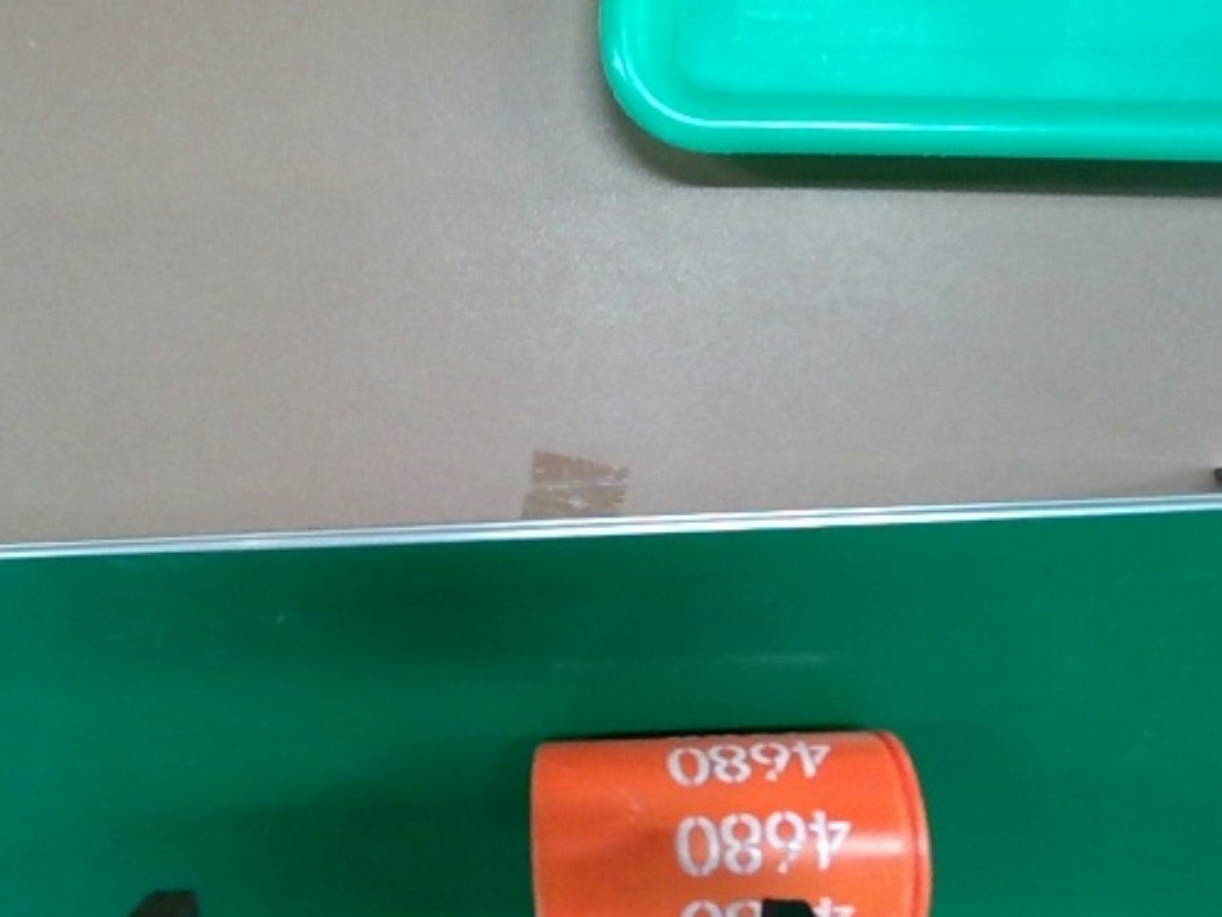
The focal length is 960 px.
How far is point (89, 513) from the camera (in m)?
0.30
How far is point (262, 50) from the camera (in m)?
0.27
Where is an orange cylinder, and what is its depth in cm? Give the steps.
Position in the image: (661, 836)
Edges: (532, 848), (926, 835)
Apparent size = sqrt((926 - 532)^2 + (848 - 835)^2) = 394 px
True size ≈ 8.2 cm
Depth = focal length * true size / apparent size = 960 * 8.2 / 394 = 20.0 cm
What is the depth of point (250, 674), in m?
0.23
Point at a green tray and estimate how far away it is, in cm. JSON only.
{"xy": [947, 67], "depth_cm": 26.3}
